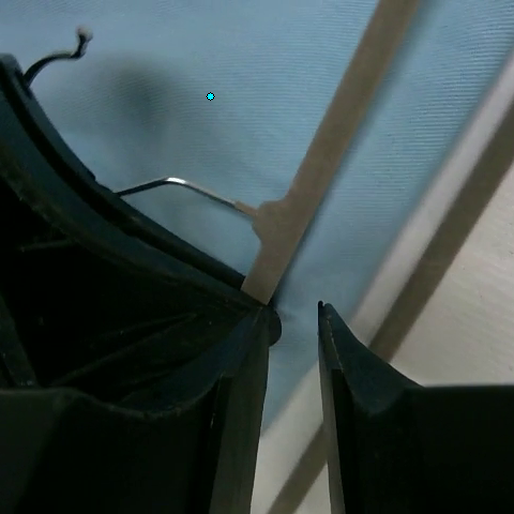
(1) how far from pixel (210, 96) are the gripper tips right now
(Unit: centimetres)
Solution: 10.6
